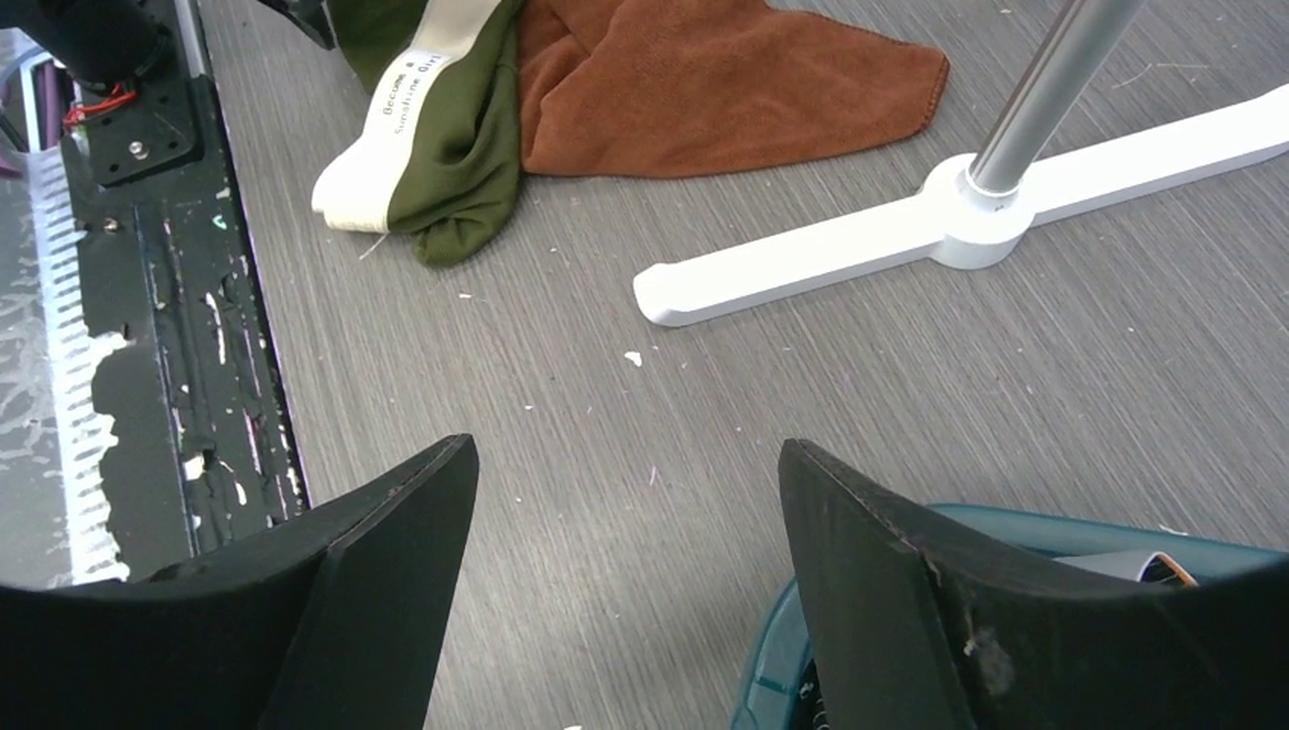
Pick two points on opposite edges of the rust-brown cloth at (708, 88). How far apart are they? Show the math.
True size ~ 24.6 cm
Opposite edges: (520, 88), (941, 88)
Apparent size = 941 - 520 = 421 px
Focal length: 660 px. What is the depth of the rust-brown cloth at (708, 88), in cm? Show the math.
Distance = focal length * true size / apparent size = 660 * 24.6 / 421 = 38.6 cm
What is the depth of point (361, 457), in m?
0.36
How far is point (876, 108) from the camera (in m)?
0.38
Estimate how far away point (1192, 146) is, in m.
0.35
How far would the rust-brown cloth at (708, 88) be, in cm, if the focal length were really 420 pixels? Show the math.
Distance = focal length * true size / apparent size = 420 * 24.6 / 421 = 24.5 cm
